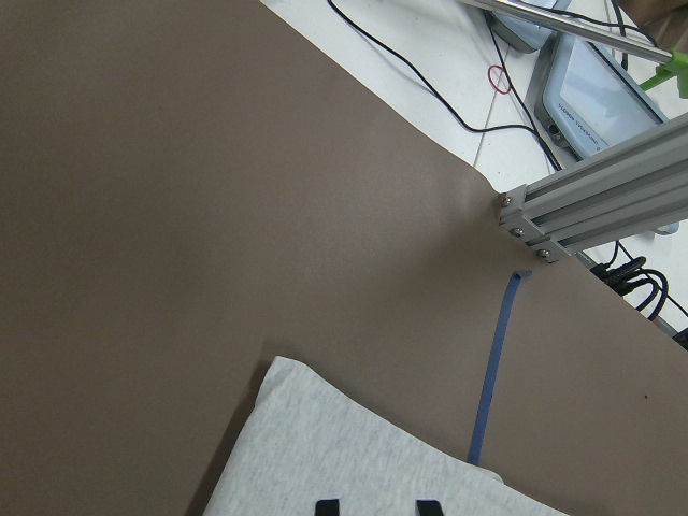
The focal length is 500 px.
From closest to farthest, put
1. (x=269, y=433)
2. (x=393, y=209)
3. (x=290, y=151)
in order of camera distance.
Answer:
(x=269, y=433)
(x=290, y=151)
(x=393, y=209)

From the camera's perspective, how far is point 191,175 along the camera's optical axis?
0.925ft

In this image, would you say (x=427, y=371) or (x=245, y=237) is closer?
(x=245, y=237)

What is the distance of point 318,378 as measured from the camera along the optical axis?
0.280 m

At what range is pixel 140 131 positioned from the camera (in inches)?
10.74

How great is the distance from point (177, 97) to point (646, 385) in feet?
1.513

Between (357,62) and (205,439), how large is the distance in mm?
414

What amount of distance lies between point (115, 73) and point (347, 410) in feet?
0.746

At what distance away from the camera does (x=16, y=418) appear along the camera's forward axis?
0.211 m

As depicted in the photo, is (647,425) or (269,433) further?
(647,425)

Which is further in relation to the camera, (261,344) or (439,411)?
(439,411)

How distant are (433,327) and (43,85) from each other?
0.883ft

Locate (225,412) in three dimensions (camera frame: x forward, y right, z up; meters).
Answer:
(0.258, -0.061, -0.078)

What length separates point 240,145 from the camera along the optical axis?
0.994 ft

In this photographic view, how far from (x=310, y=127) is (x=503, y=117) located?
1.263 ft

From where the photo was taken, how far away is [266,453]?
260 mm

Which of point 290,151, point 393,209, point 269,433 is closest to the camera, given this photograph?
point 269,433

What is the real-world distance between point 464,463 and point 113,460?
20.8 cm

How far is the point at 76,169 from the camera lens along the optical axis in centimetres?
25.1

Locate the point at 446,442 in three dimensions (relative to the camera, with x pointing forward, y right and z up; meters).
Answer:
(0.325, 0.066, -0.118)

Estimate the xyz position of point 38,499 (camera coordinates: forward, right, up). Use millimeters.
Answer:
(207, -128, -100)

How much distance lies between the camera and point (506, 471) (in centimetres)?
34.5

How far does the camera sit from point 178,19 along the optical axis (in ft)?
0.997
